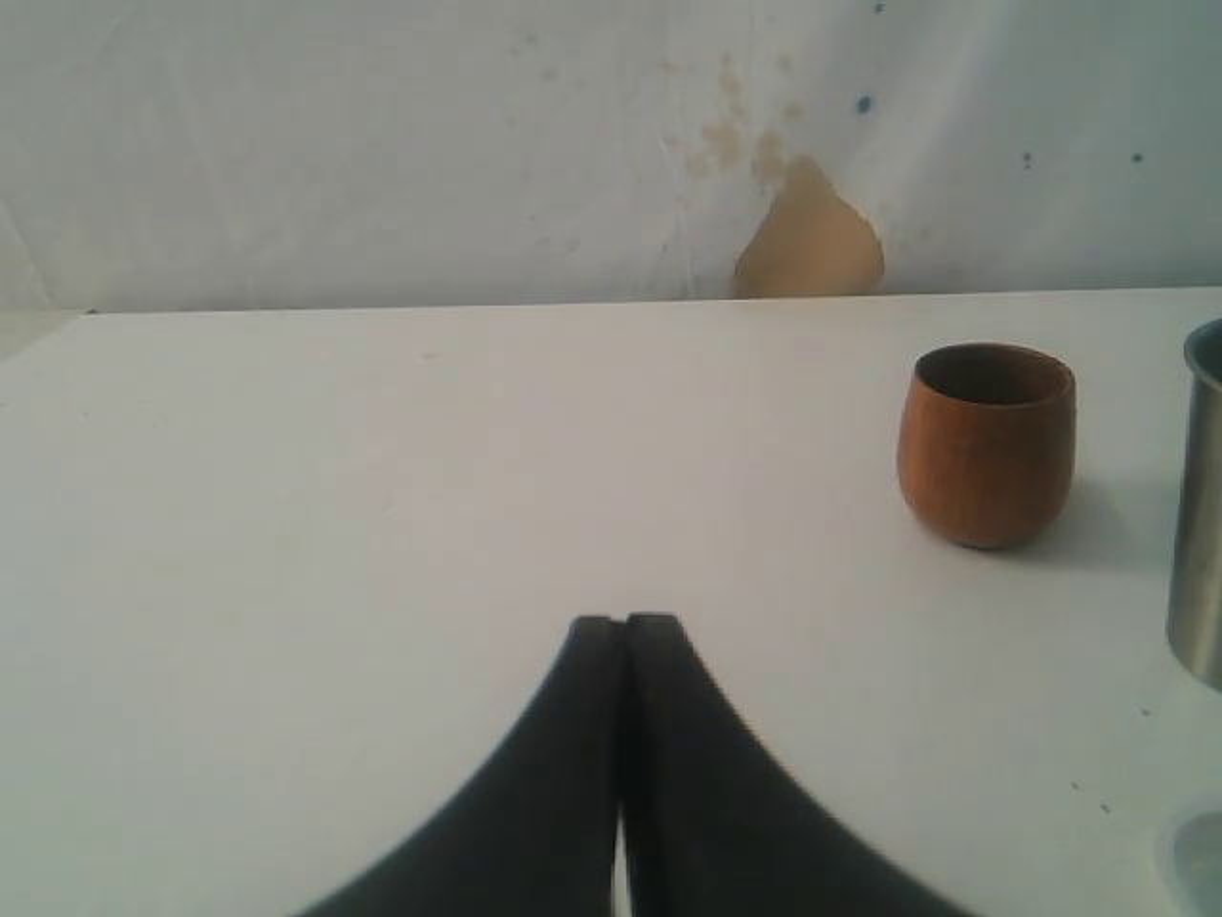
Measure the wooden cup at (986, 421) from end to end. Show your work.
Physical span ≈ 9.2 cm
Edge pixels: (986, 344), (986, 547)
Apparent span = 547 - 344 = 203 px
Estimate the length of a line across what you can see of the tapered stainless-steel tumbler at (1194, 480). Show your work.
Physical span ≈ 12.6 cm
Edge pixels: (1194, 333), (1194, 673)
Apparent span = 673 - 333 = 340 px
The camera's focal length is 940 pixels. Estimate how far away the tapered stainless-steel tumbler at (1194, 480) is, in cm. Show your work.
Distance from the camera = focal length × physical span / apparent span = 940 × 12.6 / 340 = 34.8 cm
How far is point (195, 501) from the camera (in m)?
0.516
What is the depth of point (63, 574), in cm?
46.5
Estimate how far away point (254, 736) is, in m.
0.358
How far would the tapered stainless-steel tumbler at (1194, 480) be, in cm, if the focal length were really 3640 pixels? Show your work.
Distance from the camera = focal length × physical span / apparent span = 3640 × 12.6 / 340 = 134.9 cm
